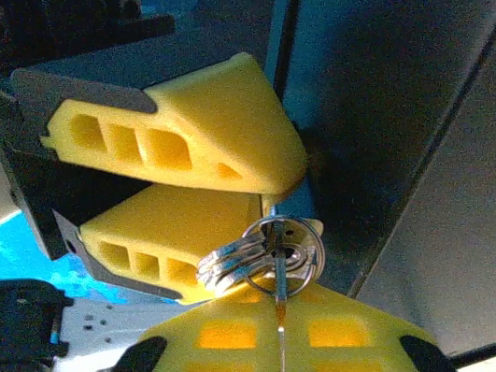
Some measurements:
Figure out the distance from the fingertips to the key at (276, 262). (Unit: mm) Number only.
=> 15
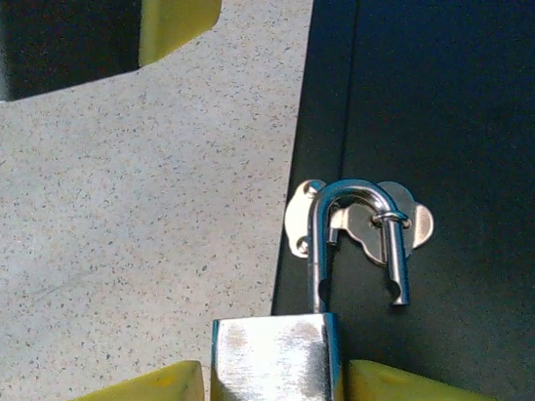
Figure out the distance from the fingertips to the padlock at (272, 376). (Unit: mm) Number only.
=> 7
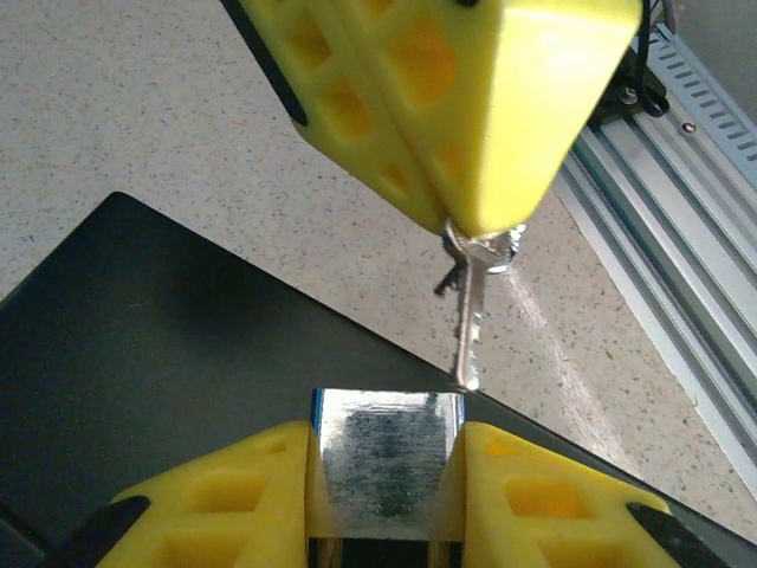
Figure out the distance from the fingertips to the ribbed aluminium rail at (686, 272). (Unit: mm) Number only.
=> 301
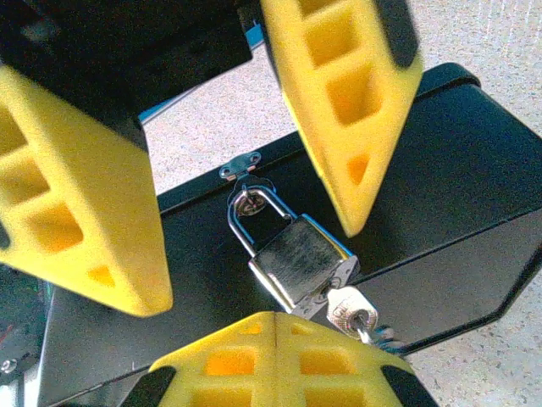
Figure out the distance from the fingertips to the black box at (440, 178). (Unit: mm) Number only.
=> 87
